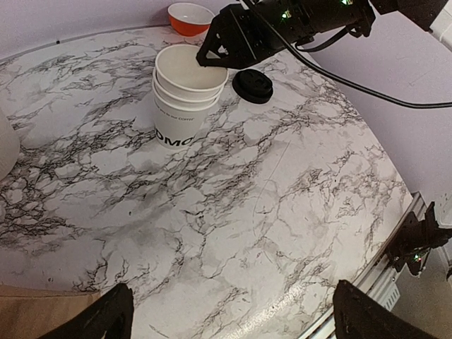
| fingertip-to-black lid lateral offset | Right: 4.1 centimetres |
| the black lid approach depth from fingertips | 43.2 centimetres |
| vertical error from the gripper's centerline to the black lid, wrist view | Up: 6.1 centimetres |
